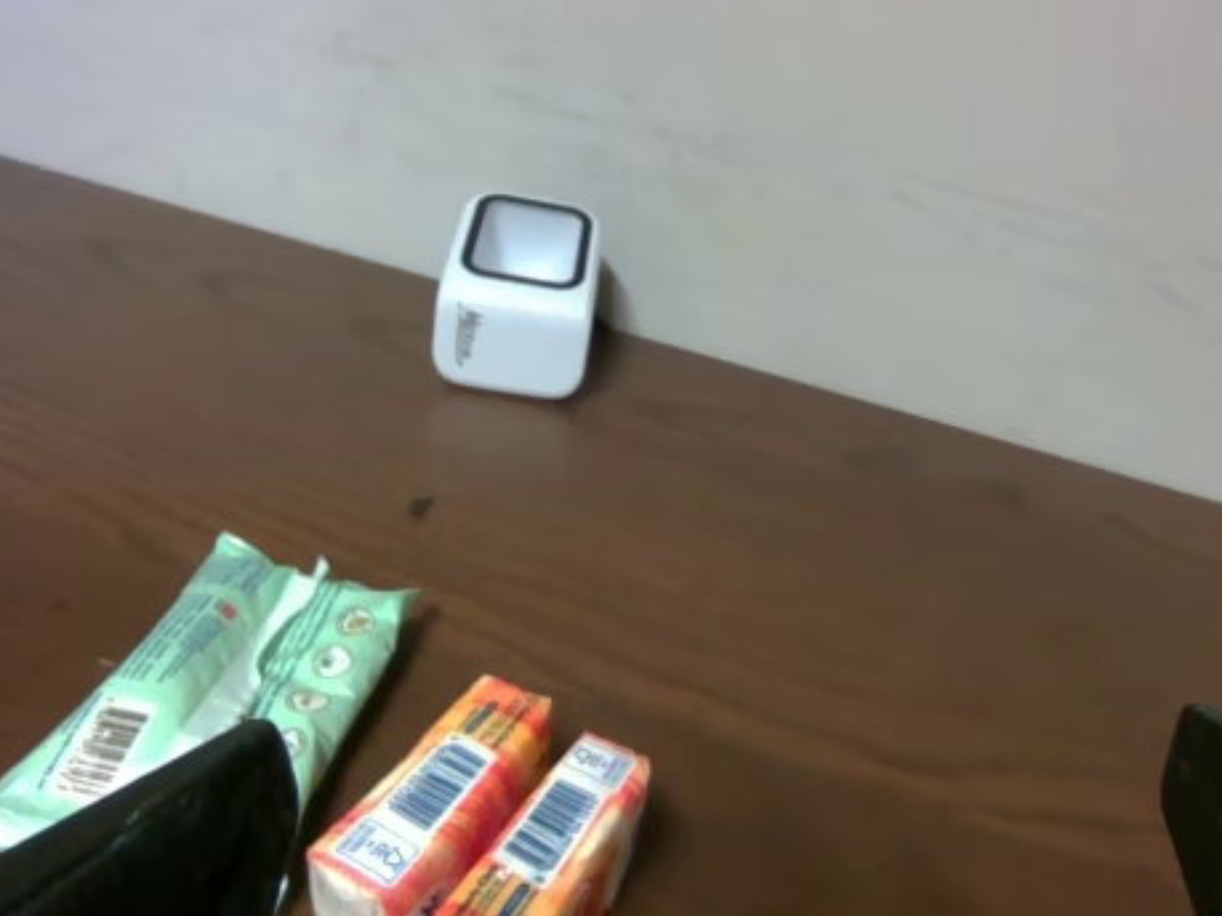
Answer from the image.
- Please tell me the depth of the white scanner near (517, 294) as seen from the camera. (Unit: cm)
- About 48.9cm.
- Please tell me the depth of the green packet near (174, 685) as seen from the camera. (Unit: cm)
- About 25.6cm.
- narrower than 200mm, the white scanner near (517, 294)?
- yes
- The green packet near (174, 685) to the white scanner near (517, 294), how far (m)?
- Looks like 0.291m.
